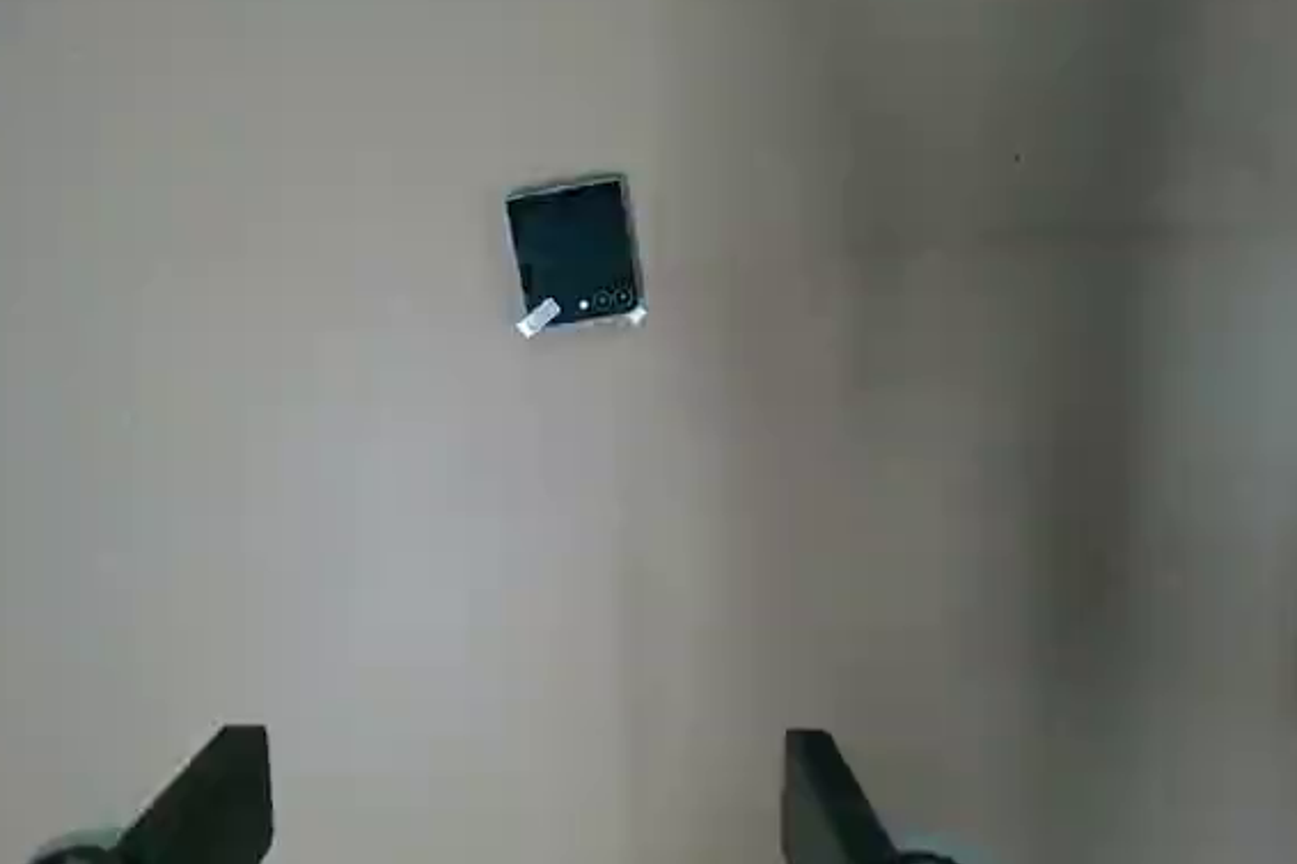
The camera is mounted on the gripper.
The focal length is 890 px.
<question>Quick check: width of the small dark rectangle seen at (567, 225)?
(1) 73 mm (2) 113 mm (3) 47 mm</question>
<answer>1</answer>
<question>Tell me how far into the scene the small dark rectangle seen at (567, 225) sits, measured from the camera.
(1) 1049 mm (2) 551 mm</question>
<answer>2</answer>
